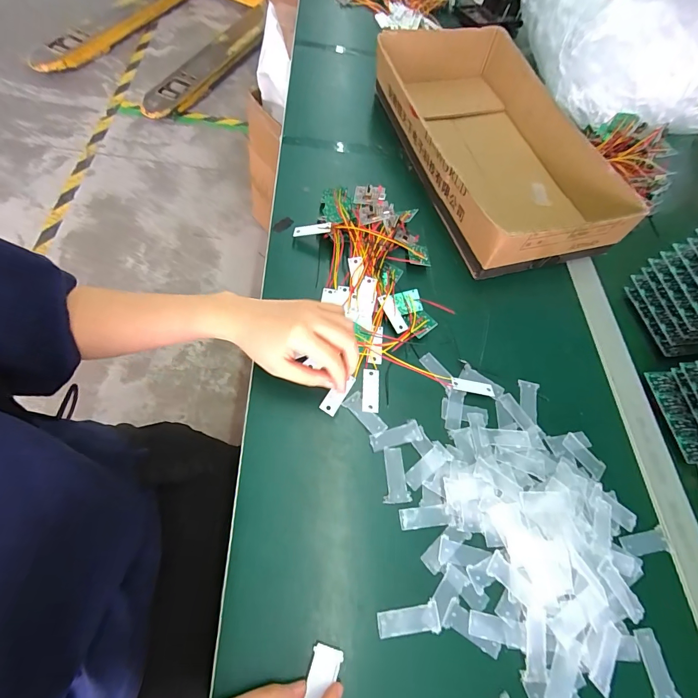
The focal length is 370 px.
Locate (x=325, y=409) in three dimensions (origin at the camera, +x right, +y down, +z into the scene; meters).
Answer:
(-0.023, 0.059, 0.365)

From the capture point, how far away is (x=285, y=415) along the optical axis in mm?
351

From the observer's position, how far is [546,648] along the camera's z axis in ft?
0.96

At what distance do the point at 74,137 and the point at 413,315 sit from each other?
1958 millimetres

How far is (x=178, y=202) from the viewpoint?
1490mm

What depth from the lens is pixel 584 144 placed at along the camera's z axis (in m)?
0.50

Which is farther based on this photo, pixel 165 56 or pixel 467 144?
pixel 165 56

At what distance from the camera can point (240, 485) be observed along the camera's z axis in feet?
1.04

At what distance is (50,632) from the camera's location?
27.2 centimetres

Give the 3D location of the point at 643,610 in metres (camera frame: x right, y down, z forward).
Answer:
(0.244, 0.217, 0.309)

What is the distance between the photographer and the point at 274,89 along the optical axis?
1.03m

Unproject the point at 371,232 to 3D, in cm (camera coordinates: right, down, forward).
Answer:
(2.6, -13.5, 43.3)

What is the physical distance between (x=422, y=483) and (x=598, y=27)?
72.3 centimetres

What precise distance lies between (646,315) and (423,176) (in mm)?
343

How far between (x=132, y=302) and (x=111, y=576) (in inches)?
9.83

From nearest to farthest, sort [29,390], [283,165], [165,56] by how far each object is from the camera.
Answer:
[29,390] < [283,165] < [165,56]

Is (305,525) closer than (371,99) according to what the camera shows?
Yes

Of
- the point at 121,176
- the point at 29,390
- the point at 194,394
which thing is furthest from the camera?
the point at 121,176

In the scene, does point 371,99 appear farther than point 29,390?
Yes

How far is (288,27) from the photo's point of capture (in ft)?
4.75

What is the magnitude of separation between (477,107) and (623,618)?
708 mm

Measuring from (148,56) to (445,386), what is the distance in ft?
8.48

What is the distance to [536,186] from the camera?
53.7 centimetres
